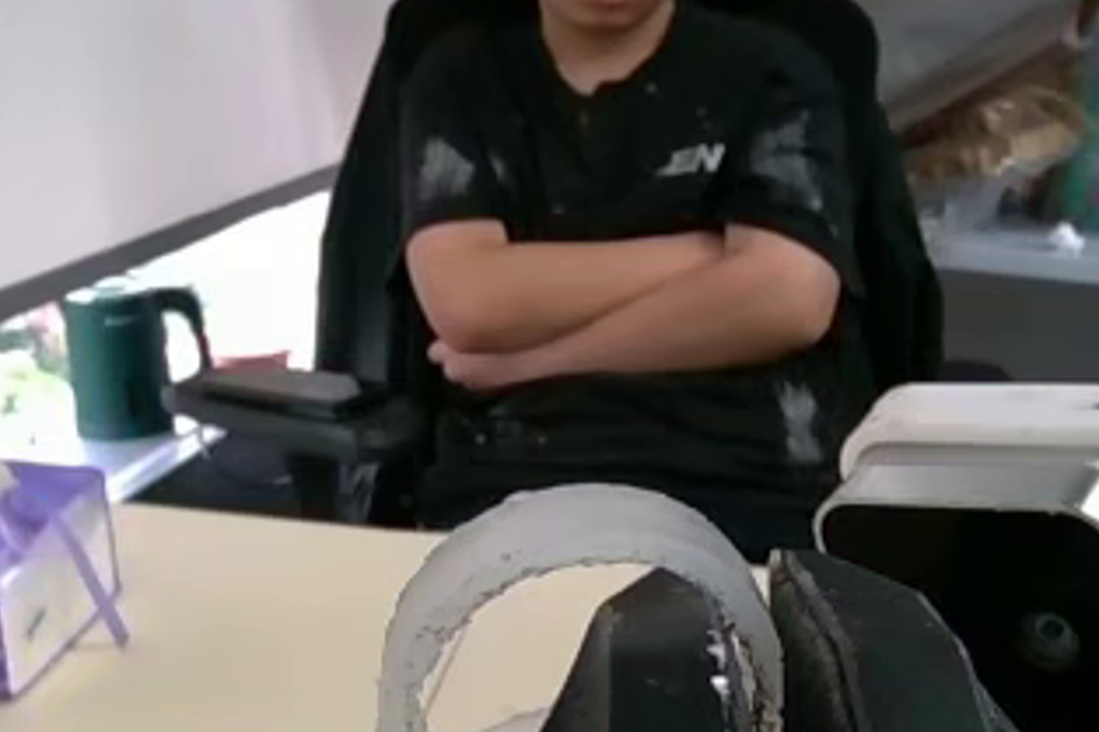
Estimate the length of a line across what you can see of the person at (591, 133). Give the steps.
Physical size ≈ 37.7 cm
Edges: (400, 133), (845, 133)
Size in the image = 845 − 400 = 445 px
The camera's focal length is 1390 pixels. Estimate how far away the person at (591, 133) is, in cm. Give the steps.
Distance = focal length × physical size ÷ size in the image = 1390 × 37.7 ÷ 445 = 117.8 cm
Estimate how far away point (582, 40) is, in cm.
112.5
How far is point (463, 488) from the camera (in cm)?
113.0
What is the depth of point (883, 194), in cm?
130.2
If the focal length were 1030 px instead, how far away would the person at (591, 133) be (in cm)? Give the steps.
Distance = focal length × physical size ÷ size in the image = 1030 × 37.7 ÷ 445 = 87.3 cm
